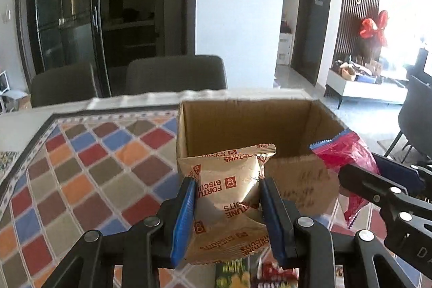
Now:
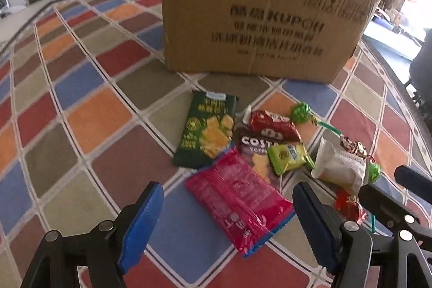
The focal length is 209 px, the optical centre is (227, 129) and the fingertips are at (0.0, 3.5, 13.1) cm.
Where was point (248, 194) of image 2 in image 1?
out of view
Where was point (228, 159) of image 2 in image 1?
out of view
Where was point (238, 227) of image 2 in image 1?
out of view
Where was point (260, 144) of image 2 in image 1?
[271, 287]
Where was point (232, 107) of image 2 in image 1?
[247, 264]
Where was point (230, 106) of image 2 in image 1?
[246, 262]
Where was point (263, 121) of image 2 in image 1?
[271, 273]
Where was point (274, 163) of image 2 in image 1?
out of view
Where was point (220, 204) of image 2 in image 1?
out of view
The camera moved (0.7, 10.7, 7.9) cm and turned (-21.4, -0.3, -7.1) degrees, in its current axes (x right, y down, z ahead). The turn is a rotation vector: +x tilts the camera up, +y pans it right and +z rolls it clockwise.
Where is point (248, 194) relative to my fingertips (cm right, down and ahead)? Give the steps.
In image 1: out of view, so can't triangulate
Depth by eye ≈ 15.0 cm
Right of the camera = (x − centre x) × depth ÷ focal length = (248 − 227) × 15.0 ÷ 209 = 1.5 cm
Down from the camera = (y − centre y) × depth ÷ focal length = (194 − 129) × 15.0 ÷ 209 = 4.7 cm
From the fingertips = (right, down, depth) − fingertips = (1.5, 4.7, 15.0) − (0.0, 3.5, 13.1) = (1.5, 1.2, 1.9) cm
Between the fingers? no
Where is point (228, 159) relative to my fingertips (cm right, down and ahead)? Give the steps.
In image 1: out of view, so can't triangulate
Depth by eye ≈ 17.3 cm
Right of the camera = (x − centre x) × depth ÷ focal length = (228 − 227) × 17.3 ÷ 209 = 0.1 cm
Down from the camera = (y − centre y) × depth ÷ focal length = (159 − 129) × 17.3 ÷ 209 = 2.5 cm
From the fingertips = (right, down, depth) − fingertips = (0.1, 2.5, 17.3) − (0.0, 3.5, 13.1) = (0.1, -1.0, 4.2) cm
Between the fingers? no
